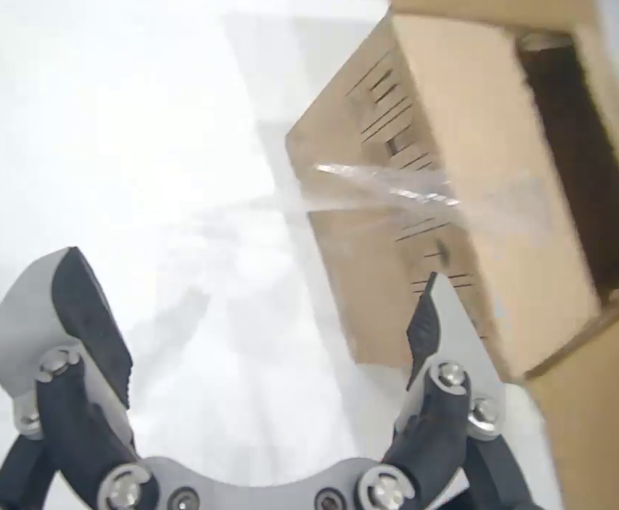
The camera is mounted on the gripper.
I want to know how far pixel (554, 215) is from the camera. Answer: I'd estimate 10.1 in.
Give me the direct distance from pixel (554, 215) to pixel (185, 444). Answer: Roughly 12.4 in in a straight line.
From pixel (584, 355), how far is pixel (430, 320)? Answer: About 7.4 in, straight-line.
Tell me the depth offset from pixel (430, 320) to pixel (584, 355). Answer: Pixel (584, 355) is farther by 4.8 in.
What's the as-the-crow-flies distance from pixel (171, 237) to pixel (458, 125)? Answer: About 8.7 in, straight-line.
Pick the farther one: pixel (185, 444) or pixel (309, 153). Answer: Pixel (309, 153) is more distant.
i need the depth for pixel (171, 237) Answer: It's about 11.1 in away.
